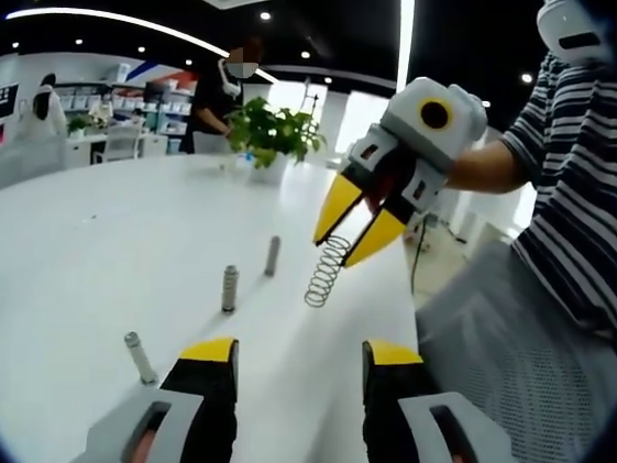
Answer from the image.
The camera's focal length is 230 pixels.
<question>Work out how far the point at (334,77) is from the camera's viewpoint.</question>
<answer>It's 4316 millimetres away.</answer>
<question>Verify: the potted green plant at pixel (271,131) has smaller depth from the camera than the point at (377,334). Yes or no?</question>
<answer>no</answer>
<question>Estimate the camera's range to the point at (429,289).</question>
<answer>Estimated at 2069 millimetres.</answer>
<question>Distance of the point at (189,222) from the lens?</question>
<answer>I'd say 411 millimetres.</answer>
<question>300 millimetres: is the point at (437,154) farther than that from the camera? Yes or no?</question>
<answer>no</answer>
